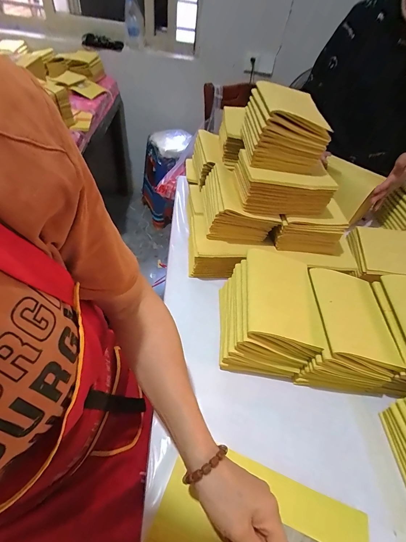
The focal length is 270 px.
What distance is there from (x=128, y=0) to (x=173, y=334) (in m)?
1.96

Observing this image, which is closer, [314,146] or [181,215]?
[314,146]

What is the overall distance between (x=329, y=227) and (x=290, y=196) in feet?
0.33

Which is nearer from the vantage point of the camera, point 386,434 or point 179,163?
point 386,434

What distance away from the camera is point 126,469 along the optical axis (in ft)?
1.36

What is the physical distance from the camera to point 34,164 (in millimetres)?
162

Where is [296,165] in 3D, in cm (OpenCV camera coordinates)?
(16.4, -18.5, 47.5)

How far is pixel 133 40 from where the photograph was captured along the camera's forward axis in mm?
1564

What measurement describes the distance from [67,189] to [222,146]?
498 mm

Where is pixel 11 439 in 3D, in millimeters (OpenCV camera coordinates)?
(-126, 111, 178)

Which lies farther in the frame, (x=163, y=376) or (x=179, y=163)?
(x=179, y=163)

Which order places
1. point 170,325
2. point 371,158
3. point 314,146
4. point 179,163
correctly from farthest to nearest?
1. point 179,163
2. point 371,158
3. point 314,146
4. point 170,325

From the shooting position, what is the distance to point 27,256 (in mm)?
177

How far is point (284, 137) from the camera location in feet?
1.44

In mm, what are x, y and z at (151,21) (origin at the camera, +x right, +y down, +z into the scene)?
(-291, -1412, 1542)

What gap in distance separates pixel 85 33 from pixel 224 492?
2.25 metres

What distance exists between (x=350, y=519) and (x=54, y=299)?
0.40 meters

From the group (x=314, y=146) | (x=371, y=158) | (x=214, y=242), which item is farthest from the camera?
(x=371, y=158)

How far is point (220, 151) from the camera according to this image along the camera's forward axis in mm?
615

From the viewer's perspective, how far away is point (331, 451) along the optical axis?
1.262 feet

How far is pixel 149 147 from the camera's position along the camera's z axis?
1745 mm

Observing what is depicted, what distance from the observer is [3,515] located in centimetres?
33.8

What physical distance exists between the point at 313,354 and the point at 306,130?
350 mm
